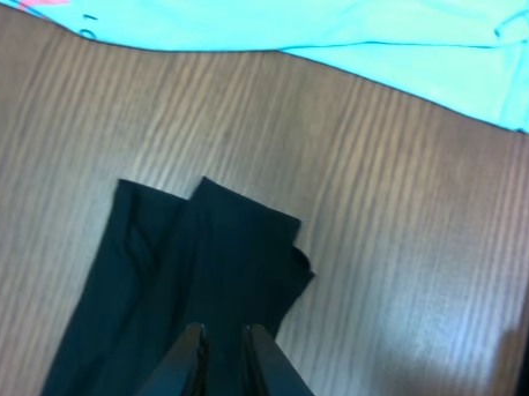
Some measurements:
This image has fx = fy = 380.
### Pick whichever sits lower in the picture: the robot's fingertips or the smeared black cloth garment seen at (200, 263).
the robot's fingertips

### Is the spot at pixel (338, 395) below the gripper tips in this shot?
yes

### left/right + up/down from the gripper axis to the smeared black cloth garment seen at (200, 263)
left: 2.2 centimetres and down: 10.9 centimetres

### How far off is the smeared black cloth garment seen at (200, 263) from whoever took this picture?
approximately 32.5 centimetres

